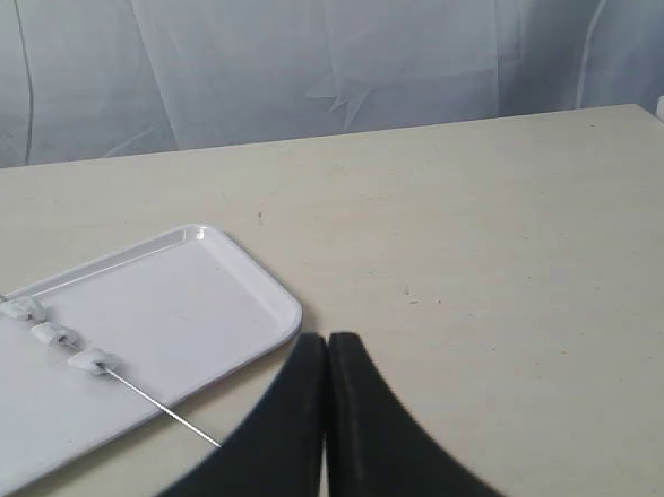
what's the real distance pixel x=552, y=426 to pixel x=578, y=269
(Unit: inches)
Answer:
5.8 inches
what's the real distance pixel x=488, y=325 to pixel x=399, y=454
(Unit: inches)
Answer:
12.5 inches
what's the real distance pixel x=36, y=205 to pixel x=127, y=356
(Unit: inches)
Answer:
11.9 inches
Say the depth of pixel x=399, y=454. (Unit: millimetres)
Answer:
75 millimetres
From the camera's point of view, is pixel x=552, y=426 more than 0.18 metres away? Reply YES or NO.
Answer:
YES
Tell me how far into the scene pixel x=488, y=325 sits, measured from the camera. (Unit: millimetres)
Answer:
377 millimetres
